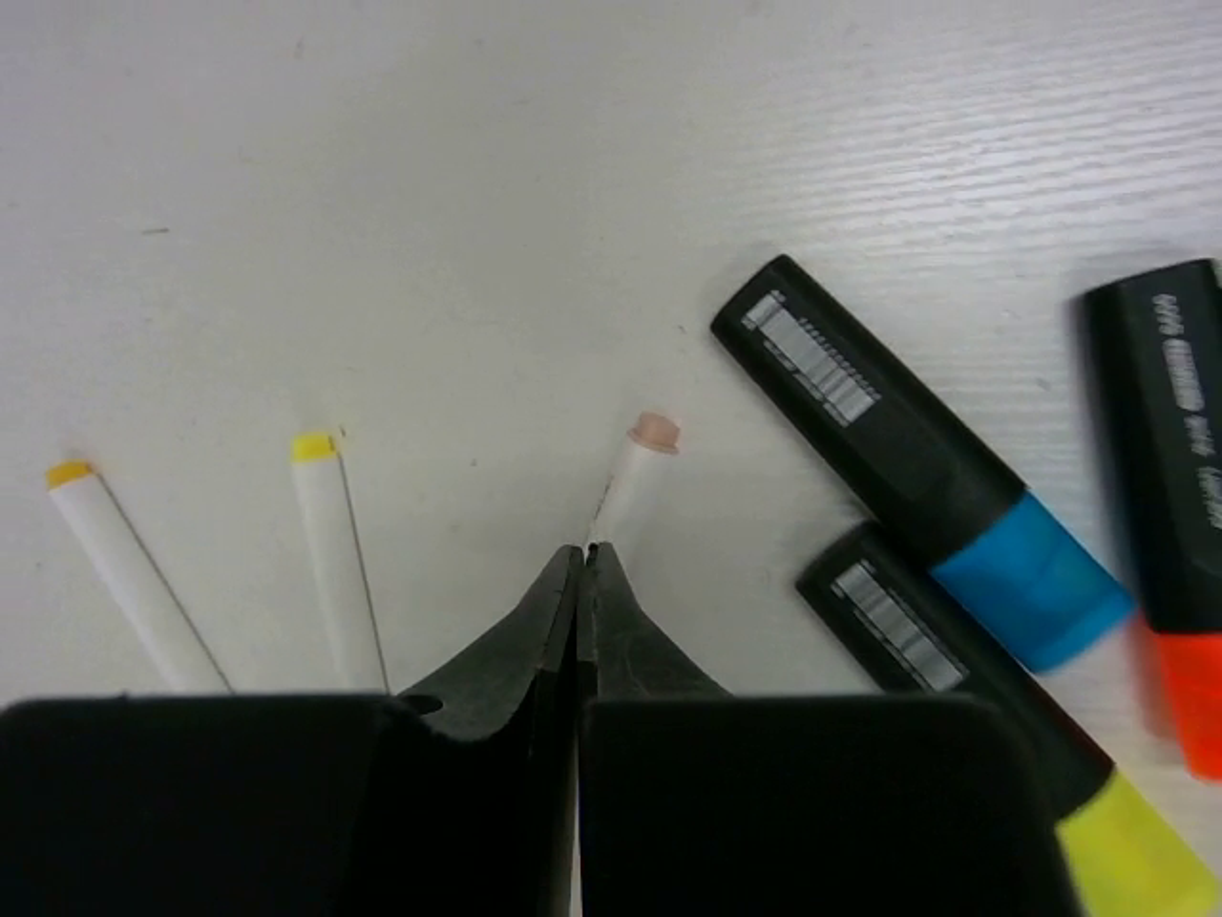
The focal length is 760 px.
Measured end to end, the blue marker located at x=936, y=486 is approximately 10 cm.
The estimated width of the blue marker located at x=936, y=486 is 3 cm.
